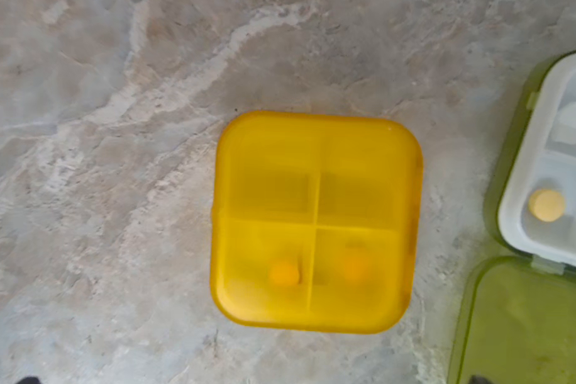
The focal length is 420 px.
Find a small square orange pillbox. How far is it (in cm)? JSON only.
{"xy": [316, 221], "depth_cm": 15.2}
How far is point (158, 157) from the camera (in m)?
0.170
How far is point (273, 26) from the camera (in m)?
0.167
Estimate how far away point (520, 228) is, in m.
0.155
